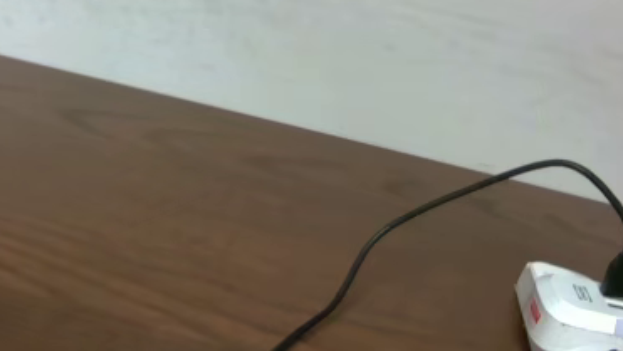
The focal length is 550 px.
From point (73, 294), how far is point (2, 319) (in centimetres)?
4.0

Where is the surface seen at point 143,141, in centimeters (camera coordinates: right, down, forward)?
(-16.0, -3.1, 52.5)

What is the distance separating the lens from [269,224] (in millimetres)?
434

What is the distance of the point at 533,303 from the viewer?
0.342 metres

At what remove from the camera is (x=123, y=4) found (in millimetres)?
602

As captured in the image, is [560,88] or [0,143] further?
[560,88]

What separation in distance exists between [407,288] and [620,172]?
34.3 cm

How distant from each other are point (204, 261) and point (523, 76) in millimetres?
379

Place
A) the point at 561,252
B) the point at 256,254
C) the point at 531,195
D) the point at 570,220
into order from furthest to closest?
1. the point at 531,195
2. the point at 570,220
3. the point at 561,252
4. the point at 256,254

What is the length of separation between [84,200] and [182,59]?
0.247m

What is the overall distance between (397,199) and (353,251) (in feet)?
0.342

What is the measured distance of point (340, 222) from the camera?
45.2 cm

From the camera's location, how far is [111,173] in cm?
46.5

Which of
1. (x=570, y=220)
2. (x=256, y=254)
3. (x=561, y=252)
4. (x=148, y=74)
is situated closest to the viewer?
(x=256, y=254)

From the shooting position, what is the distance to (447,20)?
55.2 centimetres

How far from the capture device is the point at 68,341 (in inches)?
11.67

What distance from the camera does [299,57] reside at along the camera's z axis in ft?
1.951

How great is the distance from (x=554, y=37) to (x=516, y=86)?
5.7 centimetres

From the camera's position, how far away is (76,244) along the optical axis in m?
0.373

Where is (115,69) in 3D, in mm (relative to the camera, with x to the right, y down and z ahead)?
(-225, -120, 638)

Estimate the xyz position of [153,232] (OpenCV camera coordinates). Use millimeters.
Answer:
(-115, 42, 398)

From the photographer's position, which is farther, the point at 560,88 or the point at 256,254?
the point at 560,88
